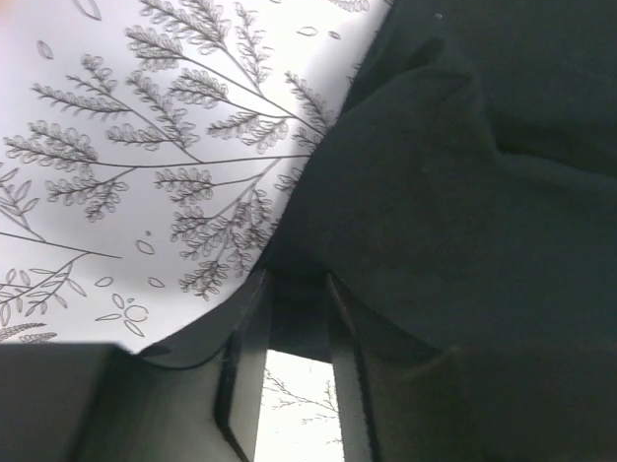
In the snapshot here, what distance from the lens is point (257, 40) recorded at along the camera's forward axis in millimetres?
117

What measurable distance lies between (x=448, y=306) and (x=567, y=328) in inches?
2.77

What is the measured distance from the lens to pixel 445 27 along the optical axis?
0.125 meters

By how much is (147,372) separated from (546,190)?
0.166 metres

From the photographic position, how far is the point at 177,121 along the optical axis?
121mm

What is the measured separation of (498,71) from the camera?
133 millimetres

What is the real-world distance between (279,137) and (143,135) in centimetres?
4.4

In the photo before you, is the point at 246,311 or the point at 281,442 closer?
the point at 246,311

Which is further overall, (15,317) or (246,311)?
(15,317)

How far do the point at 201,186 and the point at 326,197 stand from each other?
0.045m

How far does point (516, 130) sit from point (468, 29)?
0.137ft

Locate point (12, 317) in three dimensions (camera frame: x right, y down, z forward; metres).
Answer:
(-0.108, 0.032, 0.136)

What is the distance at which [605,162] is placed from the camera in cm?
15.5

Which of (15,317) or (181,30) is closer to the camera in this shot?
(181,30)

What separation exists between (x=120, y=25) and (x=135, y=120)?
2.6 centimetres

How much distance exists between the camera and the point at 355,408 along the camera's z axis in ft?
0.226

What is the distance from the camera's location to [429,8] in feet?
0.399

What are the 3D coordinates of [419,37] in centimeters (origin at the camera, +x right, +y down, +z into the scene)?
(3.6, -6.2, 12.5)

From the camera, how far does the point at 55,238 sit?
0.128 m

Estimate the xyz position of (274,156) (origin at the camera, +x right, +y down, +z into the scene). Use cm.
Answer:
(-1.2, -2.6, 13.3)

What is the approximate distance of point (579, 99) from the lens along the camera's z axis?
0.465ft

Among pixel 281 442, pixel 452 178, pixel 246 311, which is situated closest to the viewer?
pixel 246 311

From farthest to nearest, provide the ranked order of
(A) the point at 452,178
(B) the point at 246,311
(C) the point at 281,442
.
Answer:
(C) the point at 281,442 > (A) the point at 452,178 > (B) the point at 246,311
